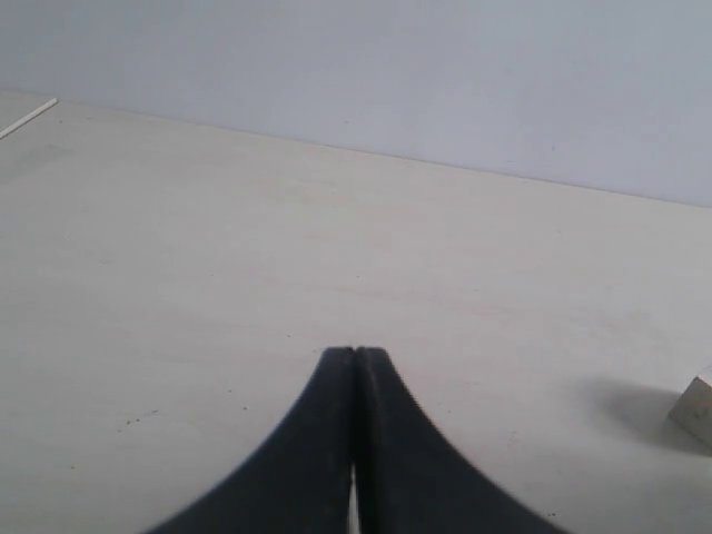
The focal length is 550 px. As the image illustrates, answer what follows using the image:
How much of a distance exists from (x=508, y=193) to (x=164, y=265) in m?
0.400

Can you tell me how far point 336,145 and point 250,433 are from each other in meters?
0.427

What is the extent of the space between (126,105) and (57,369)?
1.369ft

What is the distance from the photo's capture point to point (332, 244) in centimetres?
49.8

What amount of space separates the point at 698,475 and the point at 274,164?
18.49 inches

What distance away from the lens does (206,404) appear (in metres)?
0.332

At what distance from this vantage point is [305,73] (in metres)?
0.630

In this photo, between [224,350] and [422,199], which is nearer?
[224,350]

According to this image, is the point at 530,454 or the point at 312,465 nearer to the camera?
the point at 312,465

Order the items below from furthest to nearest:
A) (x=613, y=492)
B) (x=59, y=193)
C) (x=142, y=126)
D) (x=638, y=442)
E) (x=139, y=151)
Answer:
(x=142, y=126) → (x=139, y=151) → (x=59, y=193) → (x=638, y=442) → (x=613, y=492)

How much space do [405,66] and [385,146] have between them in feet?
0.327

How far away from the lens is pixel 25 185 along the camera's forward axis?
500mm

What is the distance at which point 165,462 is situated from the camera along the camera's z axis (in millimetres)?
297

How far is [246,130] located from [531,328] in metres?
0.414

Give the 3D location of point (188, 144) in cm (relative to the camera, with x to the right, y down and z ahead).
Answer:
(-18.7, -11.1, 62.2)

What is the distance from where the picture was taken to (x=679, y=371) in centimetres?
42.6

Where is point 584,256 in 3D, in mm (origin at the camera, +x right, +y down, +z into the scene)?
(230, 14, 549)

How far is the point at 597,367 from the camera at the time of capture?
1.361ft

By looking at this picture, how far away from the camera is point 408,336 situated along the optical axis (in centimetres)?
41.1

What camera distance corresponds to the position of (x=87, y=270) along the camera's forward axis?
416 millimetres

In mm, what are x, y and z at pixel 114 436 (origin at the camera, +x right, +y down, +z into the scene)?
(-132, 107, 305)

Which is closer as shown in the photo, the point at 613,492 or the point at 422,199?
the point at 613,492

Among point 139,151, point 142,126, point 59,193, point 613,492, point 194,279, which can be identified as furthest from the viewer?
point 142,126
